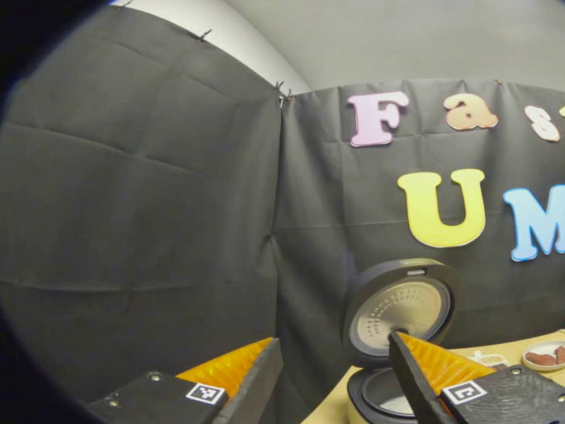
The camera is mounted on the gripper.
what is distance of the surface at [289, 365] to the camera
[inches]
approx. 35.1 inches
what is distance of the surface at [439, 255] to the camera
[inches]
approx. 27.6 inches
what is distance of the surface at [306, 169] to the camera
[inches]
approx. 41.2 inches
